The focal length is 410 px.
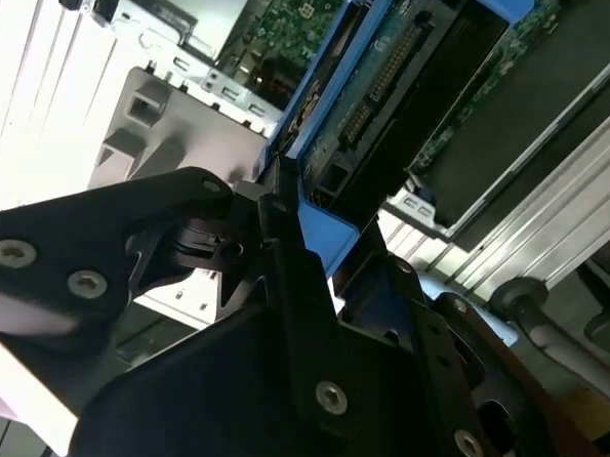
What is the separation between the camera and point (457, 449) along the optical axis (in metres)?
0.07

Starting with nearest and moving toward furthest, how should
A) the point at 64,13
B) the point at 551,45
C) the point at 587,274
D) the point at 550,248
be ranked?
1. the point at 551,45
2. the point at 64,13
3. the point at 550,248
4. the point at 587,274

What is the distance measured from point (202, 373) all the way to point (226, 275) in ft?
0.15

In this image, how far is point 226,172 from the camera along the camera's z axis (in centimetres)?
49.3

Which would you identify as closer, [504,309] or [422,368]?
[422,368]

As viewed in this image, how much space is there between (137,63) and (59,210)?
42.1 centimetres

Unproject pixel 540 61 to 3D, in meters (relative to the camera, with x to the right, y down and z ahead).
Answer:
(0.219, -0.155, 0.378)

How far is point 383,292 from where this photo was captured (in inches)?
4.55

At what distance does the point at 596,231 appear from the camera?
0.56 metres

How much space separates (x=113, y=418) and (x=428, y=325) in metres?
0.07

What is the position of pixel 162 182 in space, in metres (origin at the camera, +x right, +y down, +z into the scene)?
(-0.035, -0.011, 0.099)

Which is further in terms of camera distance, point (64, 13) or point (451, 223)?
point (64, 13)

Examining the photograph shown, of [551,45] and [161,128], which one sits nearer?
[551,45]

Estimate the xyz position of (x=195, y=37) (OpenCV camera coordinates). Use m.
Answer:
(-0.076, -0.133, 0.277)

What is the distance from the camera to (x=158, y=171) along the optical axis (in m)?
0.41

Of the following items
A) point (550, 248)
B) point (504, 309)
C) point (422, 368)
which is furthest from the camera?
point (504, 309)

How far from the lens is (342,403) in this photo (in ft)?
0.21

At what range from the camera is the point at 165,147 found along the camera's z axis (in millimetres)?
465

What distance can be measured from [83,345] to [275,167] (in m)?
0.09

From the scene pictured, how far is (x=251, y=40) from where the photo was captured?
407mm

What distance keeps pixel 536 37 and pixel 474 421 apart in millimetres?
451

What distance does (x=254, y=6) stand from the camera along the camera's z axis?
39.2 cm
